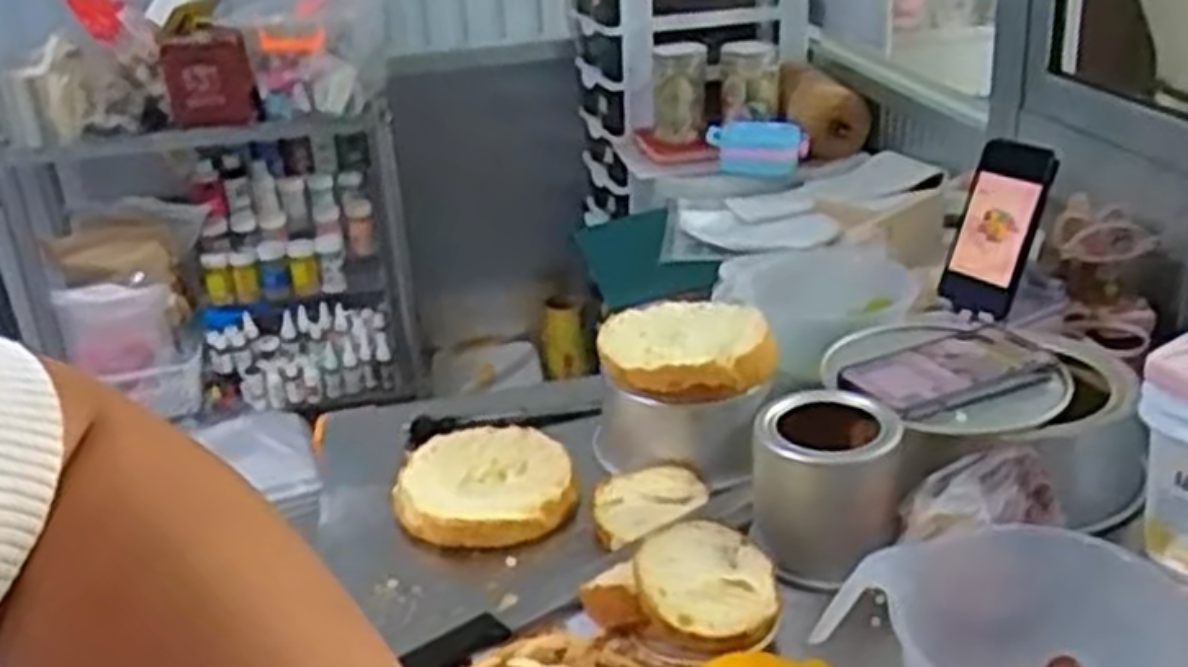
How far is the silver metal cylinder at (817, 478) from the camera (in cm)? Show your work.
Edges: (827, 389), (827, 590)
Actual size ≈ 14.2 cm
Size in the image = 590 - 389 = 201 px
Focal length ≈ 1180 px
Depth = focal length * actual size / size in the image = 1180 * 14.2 / 201 = 83.4 cm
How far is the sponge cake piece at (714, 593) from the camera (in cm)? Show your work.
Edges: (635, 585), (777, 585)
Actual size ≈ 9.1 cm
Size in the image = 777 - 635 = 142 px
Depth = focal length * actual size / size in the image = 1180 * 9.1 / 142 = 75.6 cm
